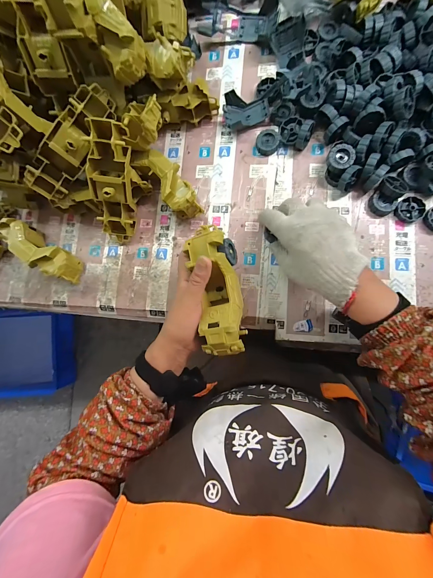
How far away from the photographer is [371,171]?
14.10 inches

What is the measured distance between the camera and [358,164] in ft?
1.19

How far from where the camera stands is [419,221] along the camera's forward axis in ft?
1.22

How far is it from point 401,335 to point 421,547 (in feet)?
0.55

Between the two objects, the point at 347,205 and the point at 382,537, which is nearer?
the point at 382,537

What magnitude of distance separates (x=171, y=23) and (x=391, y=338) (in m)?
0.50

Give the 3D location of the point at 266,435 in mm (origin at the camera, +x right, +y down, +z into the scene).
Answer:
(57, 165, 269)

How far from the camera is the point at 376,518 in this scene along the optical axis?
0.19 m

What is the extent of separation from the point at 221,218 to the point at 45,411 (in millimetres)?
1451

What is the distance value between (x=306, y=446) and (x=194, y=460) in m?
0.12

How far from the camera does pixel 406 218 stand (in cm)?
36.9

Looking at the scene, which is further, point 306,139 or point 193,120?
point 193,120

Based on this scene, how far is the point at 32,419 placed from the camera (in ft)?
4.12

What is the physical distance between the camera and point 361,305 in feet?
0.92

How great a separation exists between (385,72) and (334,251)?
12.22 inches

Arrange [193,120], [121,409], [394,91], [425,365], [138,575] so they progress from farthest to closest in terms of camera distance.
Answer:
[193,120]
[394,91]
[121,409]
[425,365]
[138,575]

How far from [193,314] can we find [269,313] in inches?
5.57

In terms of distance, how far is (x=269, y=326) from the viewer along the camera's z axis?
1.342 feet

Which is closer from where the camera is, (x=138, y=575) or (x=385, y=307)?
(x=138, y=575)

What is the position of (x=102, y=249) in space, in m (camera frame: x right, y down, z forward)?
(-0.213, -0.073, 0.445)

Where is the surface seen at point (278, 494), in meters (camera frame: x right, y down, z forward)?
(0.057, 0.187, 0.217)

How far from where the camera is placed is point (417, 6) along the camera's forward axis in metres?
0.36

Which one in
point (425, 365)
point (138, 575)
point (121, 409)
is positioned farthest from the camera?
point (121, 409)
